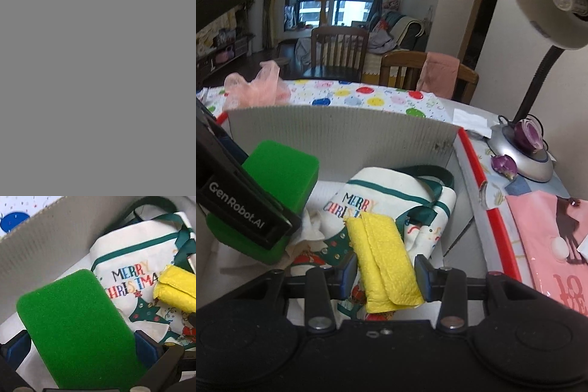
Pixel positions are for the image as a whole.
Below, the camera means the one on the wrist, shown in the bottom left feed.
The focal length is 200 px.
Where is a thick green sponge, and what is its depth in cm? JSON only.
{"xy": [75, 334], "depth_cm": 12.8}
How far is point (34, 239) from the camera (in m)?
0.159
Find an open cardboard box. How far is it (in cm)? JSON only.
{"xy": [41, 236], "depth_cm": 16.3}
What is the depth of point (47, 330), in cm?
12.8
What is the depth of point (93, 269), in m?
0.214
